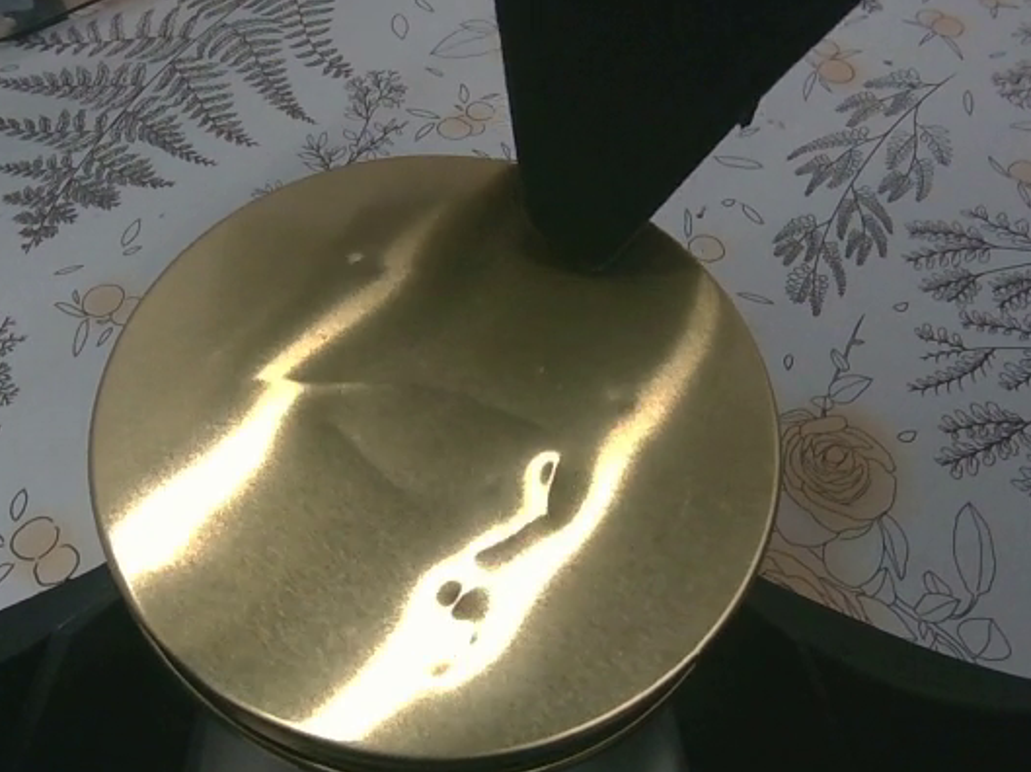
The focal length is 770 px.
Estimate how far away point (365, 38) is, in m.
0.23
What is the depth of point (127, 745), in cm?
10.4
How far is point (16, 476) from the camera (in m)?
0.16
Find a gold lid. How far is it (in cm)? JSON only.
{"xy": [435, 486], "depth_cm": 8.7}
